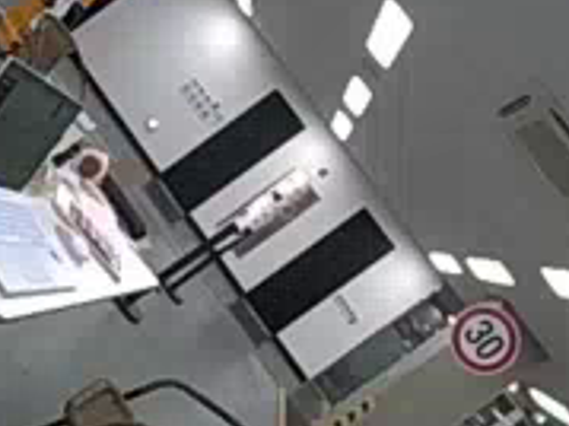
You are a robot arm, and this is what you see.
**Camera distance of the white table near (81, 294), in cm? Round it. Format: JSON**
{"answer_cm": 140}

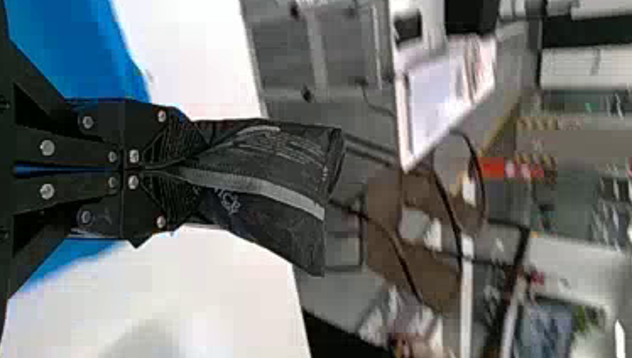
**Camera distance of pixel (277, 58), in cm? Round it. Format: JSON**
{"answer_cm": 160}

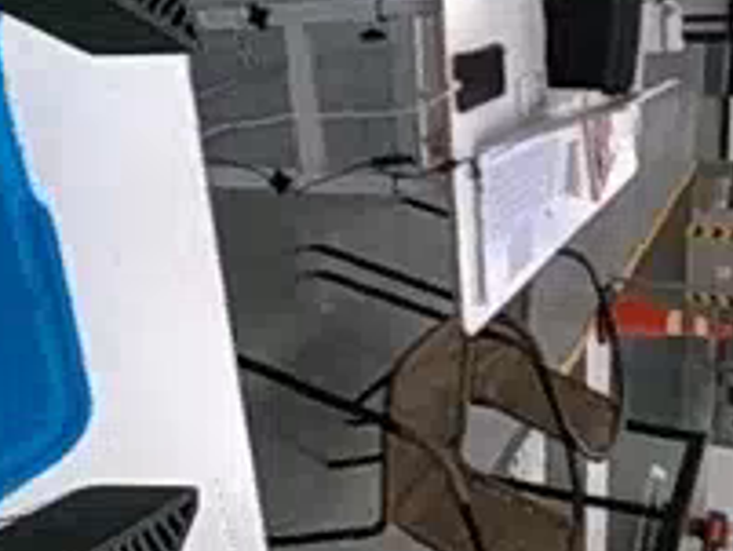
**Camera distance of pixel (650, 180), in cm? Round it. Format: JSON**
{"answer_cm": 634}

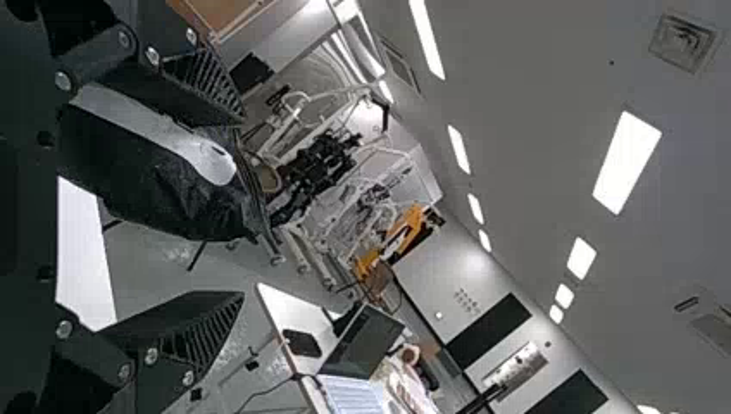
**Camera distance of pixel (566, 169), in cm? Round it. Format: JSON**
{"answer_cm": 362}

